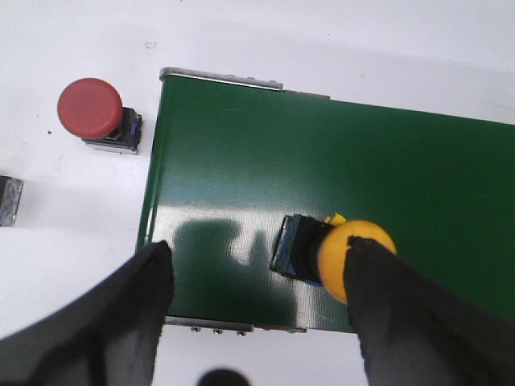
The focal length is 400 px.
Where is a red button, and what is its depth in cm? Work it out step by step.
Location: (90, 108)
Endpoints: (57, 108), (121, 108)
Span in pixels = 121 - 57 = 64 px
Actual span ≈ 3.8 cm
Depth = focal length × actual span / span in pixels = 400 × 3.8 / 64 = 23.8 cm
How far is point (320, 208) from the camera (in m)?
0.257
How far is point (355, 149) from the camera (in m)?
0.265
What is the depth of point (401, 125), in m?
0.270
